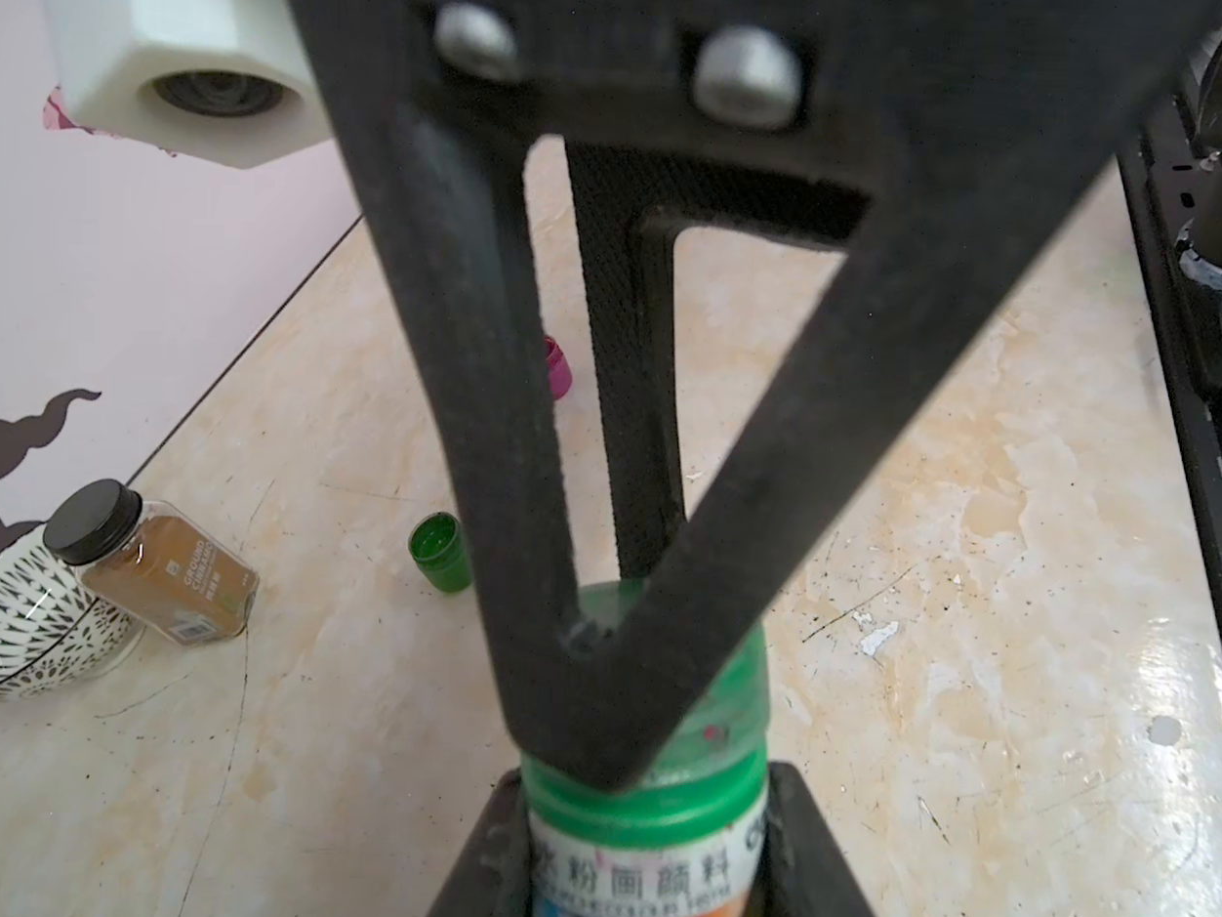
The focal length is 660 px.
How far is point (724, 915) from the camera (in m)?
0.078
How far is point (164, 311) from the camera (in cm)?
58.4
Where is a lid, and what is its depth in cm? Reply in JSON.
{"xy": [100, 512], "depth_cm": 34.1}
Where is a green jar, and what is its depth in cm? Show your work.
Pixel: (646, 861)
Opposite edges: (529, 818), (765, 804)
Size in pixels = sqrt((765 - 529)^2 + (818 - 804)^2) = 236 px
Physical size: about 2.9 cm
Distance from the camera = focal length * physical size / size in pixels = 660 * 2.9 / 236 = 8.1 cm
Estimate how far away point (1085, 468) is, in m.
0.334
